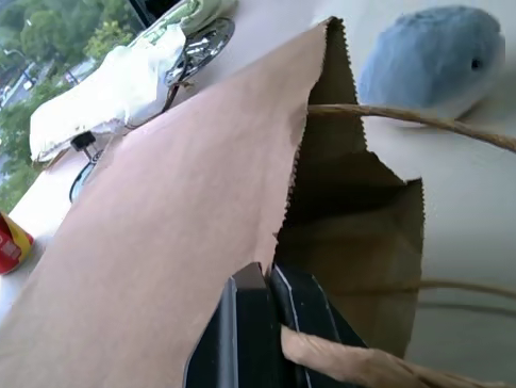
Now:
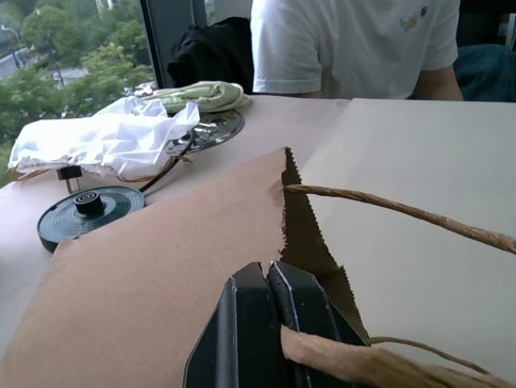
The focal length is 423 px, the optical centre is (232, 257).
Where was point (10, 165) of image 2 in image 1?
[33, 158]
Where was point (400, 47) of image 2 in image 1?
out of view
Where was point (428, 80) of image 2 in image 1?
out of view
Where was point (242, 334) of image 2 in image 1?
on the gripper
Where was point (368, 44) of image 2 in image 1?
out of view
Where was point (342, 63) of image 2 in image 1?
out of view
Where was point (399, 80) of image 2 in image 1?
out of view
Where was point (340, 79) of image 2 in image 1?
out of view
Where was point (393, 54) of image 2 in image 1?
out of view
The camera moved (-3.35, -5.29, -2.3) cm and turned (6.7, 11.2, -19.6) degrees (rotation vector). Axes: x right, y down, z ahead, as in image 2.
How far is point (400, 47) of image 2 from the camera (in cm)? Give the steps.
In image 1: out of view, so can't triangulate
Depth by eye: about 85.3 cm
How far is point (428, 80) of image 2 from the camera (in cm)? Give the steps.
In image 1: out of view, so can't triangulate
Depth by eye: about 92.3 cm
